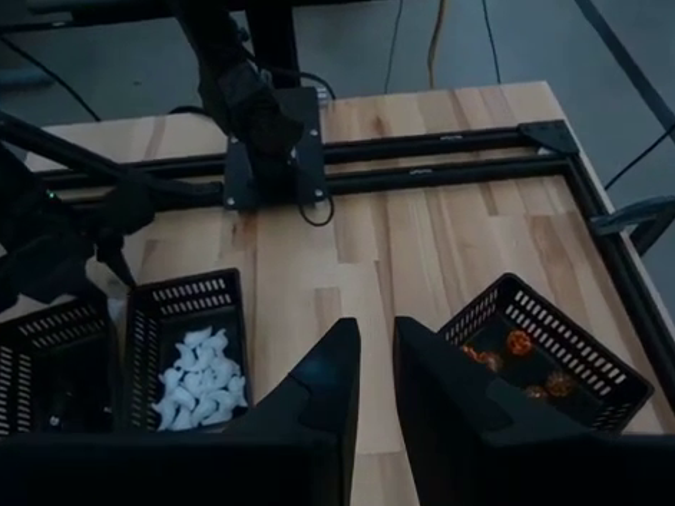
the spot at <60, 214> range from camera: 42.1 centimetres
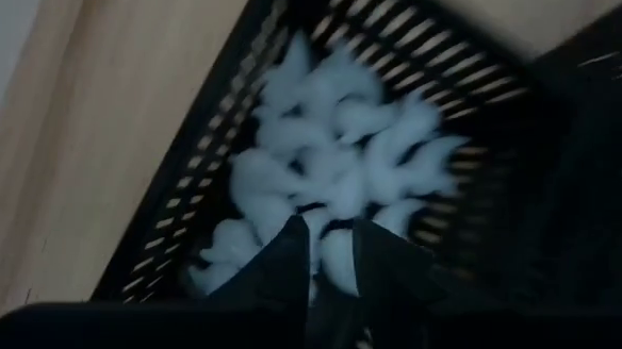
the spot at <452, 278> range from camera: 6.8 centimetres
